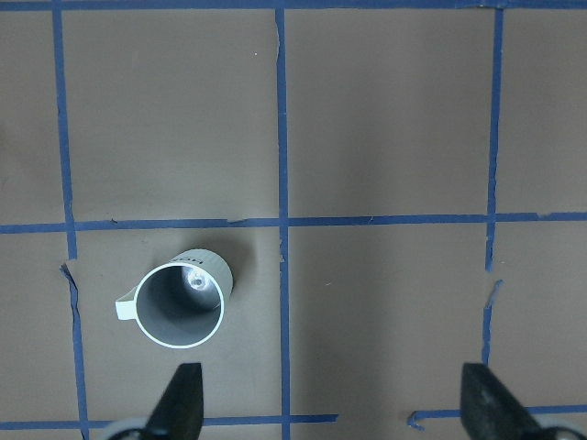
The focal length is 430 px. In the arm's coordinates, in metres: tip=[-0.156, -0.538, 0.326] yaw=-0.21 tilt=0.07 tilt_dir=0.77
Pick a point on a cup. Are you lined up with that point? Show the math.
Cup: at (176, 304)
Where the gripper would land: (298, 255)
Error right in the picture ~ -0.140 m
Error up in the picture ~ -0.051 m
Picture right, in the arm's axes = (cos(yaw), sin(yaw)) = (cos(-0.21), sin(-0.21)) = (0.978, -0.208)
Picture up, in the arm's axes = (-sin(yaw), cos(yaw)) = (0.208, 0.978)
Move = error right * picture right + error up * picture up = -0.140 * (0.978, -0.208) + (-0.051) * (0.208, 0.978) = (-0.148, -0.021) m
Target = tip + move = (-0.156, -0.538) + (-0.148, -0.021) = (-0.304, -0.559) m
Distance to move = sqrt((-0.148)**2 + (-0.021)**2) = 0.149 m
Lined up (within 0.02 m)? 0.149 >= 0.02, so no
